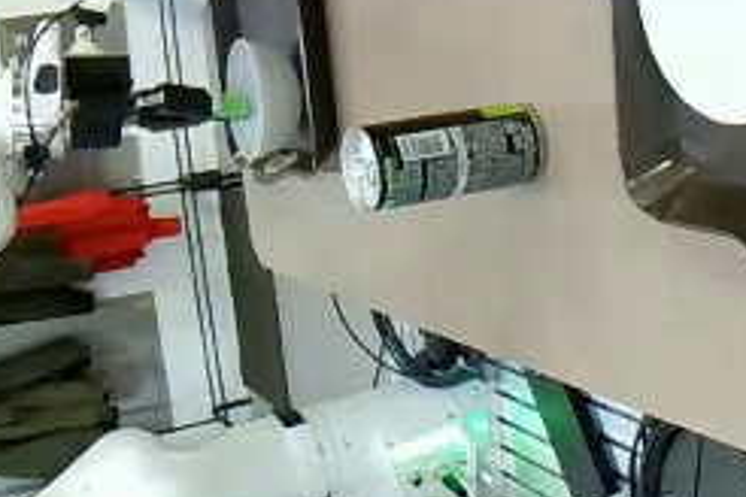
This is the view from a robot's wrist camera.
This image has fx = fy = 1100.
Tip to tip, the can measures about 12.3 cm.
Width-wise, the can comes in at 4.8 cm.
